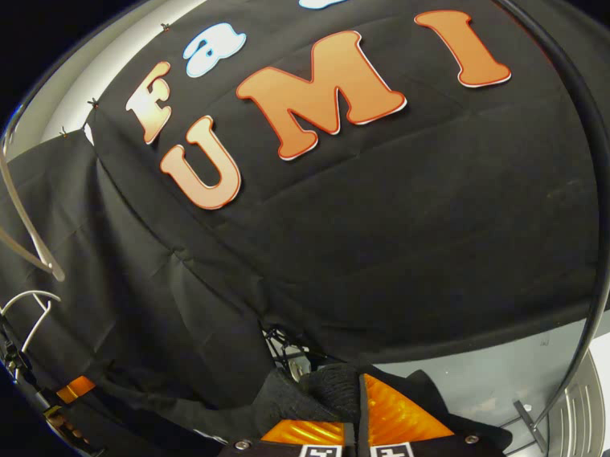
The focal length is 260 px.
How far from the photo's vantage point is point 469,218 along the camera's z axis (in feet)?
2.12

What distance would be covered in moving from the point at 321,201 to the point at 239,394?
42.60 inches

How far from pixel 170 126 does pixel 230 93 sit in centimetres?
28.4

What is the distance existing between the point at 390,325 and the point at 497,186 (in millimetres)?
768

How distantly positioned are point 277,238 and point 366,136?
48.3 cm

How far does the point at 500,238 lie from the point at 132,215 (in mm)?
1443

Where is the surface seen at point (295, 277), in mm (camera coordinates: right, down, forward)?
(-40, 213, 973)

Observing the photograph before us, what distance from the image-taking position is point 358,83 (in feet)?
1.84

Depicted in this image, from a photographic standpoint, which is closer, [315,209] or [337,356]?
[315,209]

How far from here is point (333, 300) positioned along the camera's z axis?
38.69 inches

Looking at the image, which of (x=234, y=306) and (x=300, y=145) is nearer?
(x=300, y=145)

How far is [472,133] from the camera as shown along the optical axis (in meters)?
0.53

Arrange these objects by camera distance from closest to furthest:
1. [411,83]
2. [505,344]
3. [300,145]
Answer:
[411,83], [300,145], [505,344]

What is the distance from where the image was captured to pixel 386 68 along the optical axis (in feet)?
1.72

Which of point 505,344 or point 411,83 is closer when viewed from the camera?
point 411,83

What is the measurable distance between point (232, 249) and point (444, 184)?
0.81 metres

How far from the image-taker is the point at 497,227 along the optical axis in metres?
0.63

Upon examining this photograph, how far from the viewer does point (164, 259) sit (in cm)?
99.8

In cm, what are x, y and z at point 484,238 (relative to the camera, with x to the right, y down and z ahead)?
(55.8, 2.0, 65.9)

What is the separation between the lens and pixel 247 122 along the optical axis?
0.70m

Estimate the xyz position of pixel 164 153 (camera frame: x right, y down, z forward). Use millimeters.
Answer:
(-553, -340, 840)

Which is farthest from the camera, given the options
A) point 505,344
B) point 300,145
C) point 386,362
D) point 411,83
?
point 386,362

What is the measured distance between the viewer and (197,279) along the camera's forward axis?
1.04m
